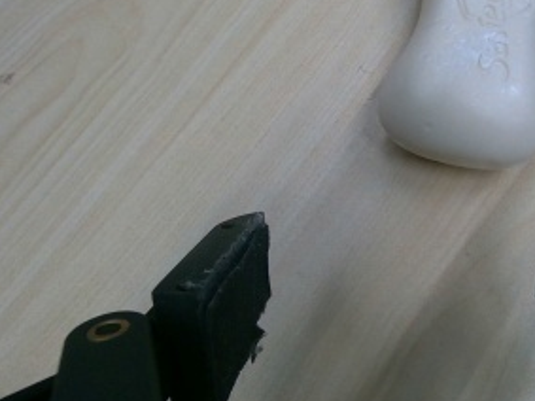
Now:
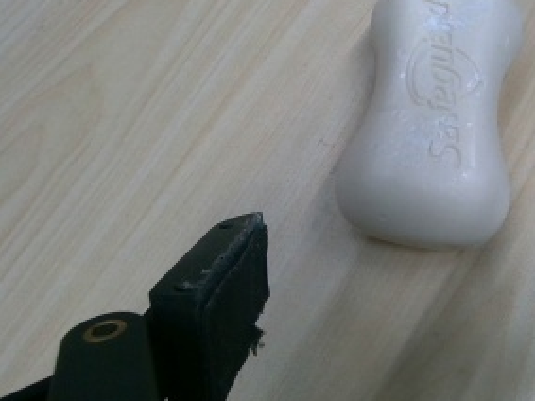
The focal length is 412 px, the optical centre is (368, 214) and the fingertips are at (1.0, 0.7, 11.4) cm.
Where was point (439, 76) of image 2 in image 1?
out of view
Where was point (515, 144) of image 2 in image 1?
out of view
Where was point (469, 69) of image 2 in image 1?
out of view
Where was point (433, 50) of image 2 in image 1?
out of view
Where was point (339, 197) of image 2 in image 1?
[382, 112]
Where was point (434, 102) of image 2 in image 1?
[484, 19]
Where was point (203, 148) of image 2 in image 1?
[242, 68]
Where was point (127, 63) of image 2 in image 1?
out of view
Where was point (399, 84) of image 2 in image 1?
[450, 1]
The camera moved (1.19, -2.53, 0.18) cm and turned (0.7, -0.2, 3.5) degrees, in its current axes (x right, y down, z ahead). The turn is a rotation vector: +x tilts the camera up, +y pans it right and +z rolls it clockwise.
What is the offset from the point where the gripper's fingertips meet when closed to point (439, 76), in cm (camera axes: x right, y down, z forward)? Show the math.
In image 1: out of view, so can't triangulate
Estimated depth ~ 12.0 cm
Right of the camera = (x - centre x) * depth / focal length = (439 - 368) * 12.0 / 412 = 2.1 cm
Down from the camera = (y - centre y) * depth / focal length = (76 - 214) * 12.0 / 412 = -4.0 cm
From the fingertips = (right, down, depth) - fingertips = (2.1, -4.0, 12.0) - (1.0, 0.7, 11.4) = (1.1, -4.7, 0.6) cm
Between the fingers? no
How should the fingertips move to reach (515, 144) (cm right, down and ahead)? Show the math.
In image 1: out of view, so can't triangulate
Estimated depth ~ 14.6 cm
Right of the camera = (x - centre x) * depth / focal length = (515 - 368) * 14.6 / 412 = 5.2 cm
Down from the camera = (y - centre y) * depth / focal length = (144 - 214) * 14.6 / 412 = -2.5 cm
From the fingertips = (right, down, depth) - fingertips = (5.2, -2.5, 14.6) - (1.0, 0.7, 11.4) = (4.2, -3.2, 3.2) cm
Between the fingers? no
